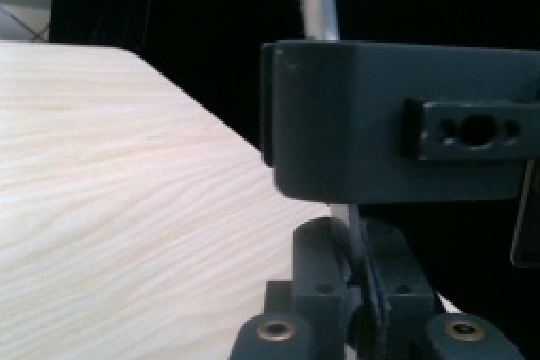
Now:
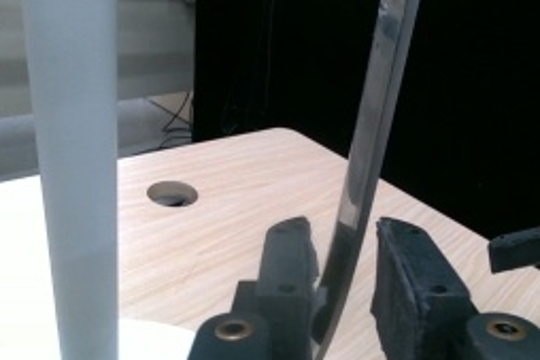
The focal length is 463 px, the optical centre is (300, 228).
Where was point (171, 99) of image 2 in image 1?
[31, 15]
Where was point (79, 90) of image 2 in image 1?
out of view
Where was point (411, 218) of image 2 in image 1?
[253, 178]
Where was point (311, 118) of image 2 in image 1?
[192, 64]
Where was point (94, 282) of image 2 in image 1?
out of view
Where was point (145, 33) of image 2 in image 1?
out of view
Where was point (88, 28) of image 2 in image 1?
out of view
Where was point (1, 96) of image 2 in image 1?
out of view
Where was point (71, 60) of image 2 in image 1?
out of view
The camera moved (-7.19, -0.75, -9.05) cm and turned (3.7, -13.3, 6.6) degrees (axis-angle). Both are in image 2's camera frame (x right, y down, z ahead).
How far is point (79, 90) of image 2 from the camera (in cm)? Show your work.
Match in image 1: out of view, so can't triangulate
Estimated depth ≈ 10.4 cm
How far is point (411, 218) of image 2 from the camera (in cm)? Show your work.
Match in image 1: (253, 178)
Lens distortion: small
With the camera's turn undone = (253, 178) rotated by (-3.7, 13.3, -6.6) degrees = (357, 208)
Parallax in x = 357 − 411 = -54 px
Pixels from centre = 357 − 300 = 57 px
Depth = (focal length × move right − pixels from centre × move ahead) ÷ parallax = (463 × (-7.19) − 57 × (-9.05)) ÷ (-54) = (-3328.97 − (-515.85)) ÷ (-54) = -2813.12 ÷ (-54) = 52.1 cm
